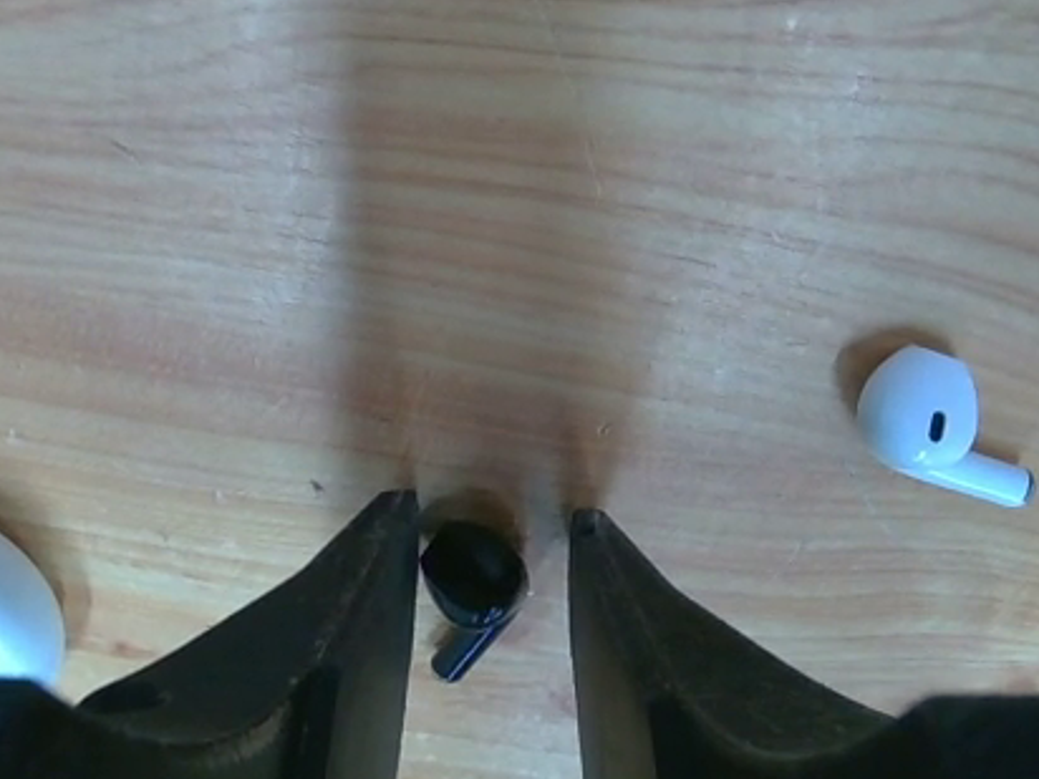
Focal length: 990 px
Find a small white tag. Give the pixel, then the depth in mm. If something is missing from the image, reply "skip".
skip
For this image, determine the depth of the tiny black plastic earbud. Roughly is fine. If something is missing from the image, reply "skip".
149 mm from the camera.
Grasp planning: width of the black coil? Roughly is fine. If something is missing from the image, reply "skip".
skip
